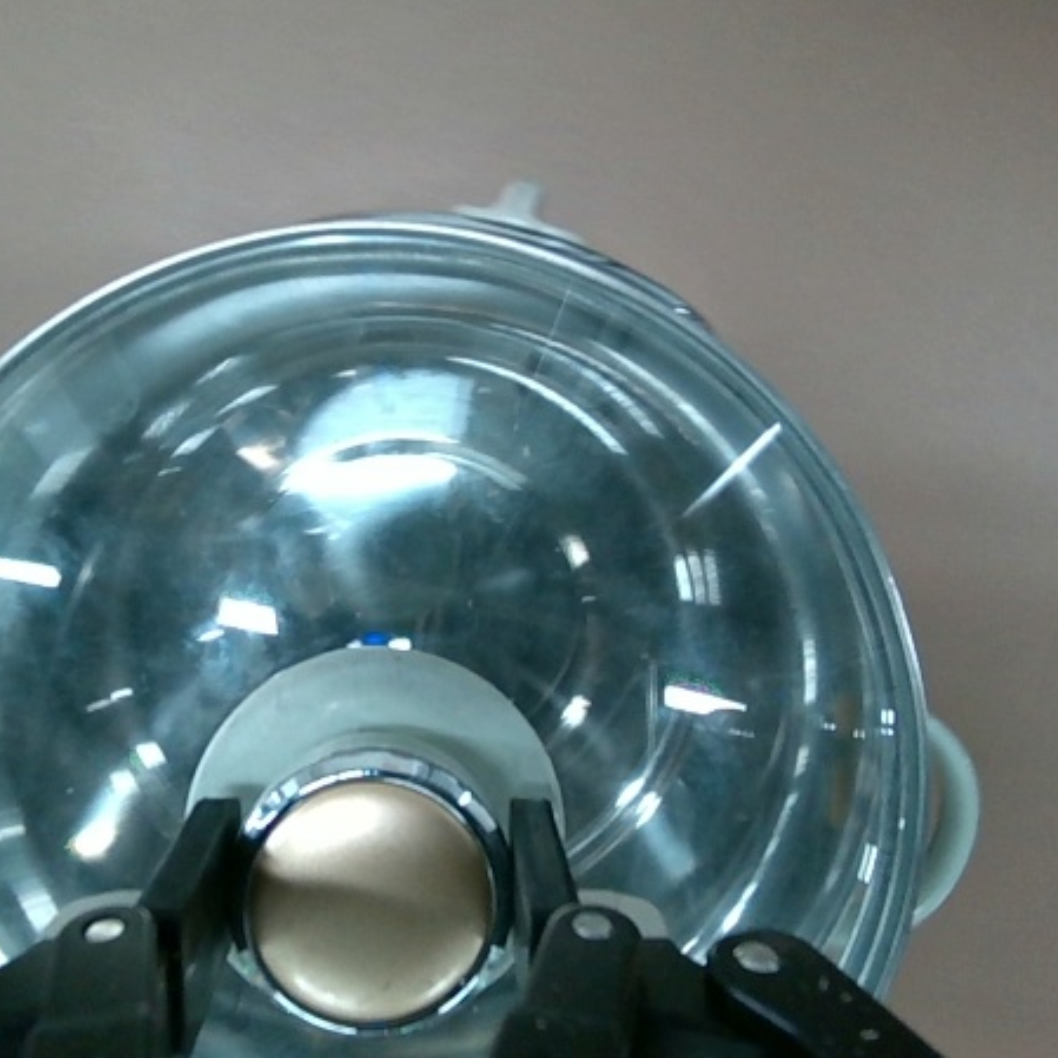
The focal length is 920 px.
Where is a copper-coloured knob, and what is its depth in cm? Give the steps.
Pixel: (375, 908)
Endpoints: (262, 970), (472, 835)
Size in pixels = sqrt((472 - 262)**2 + (970 - 835)**2) = 250 px
Actual size ~ 3.9 cm
Distance = focal length * actual size / size in pixels = 920 * 3.9 / 250 = 14.4 cm
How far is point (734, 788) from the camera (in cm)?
21.5
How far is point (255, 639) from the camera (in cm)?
21.7
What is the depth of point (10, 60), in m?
0.319
